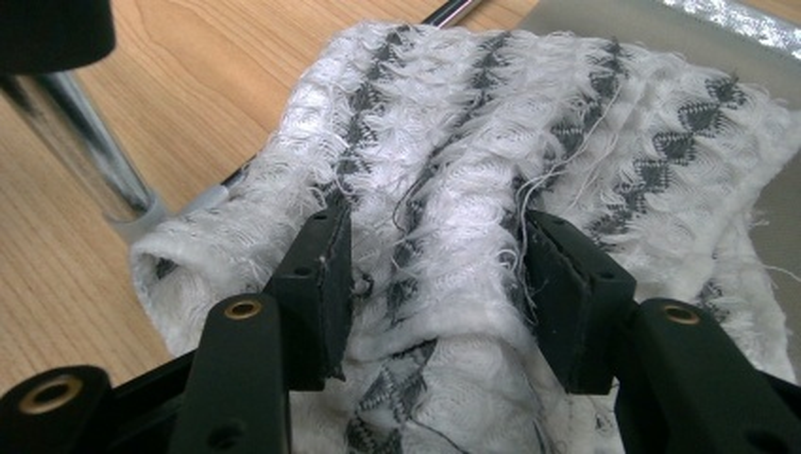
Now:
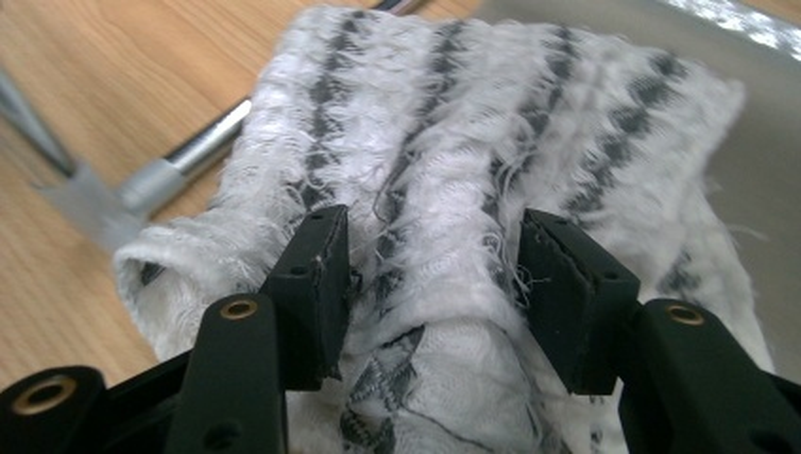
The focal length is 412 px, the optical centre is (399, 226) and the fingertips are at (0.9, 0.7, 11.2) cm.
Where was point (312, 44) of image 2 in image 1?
[357, 52]
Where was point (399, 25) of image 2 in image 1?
[443, 38]
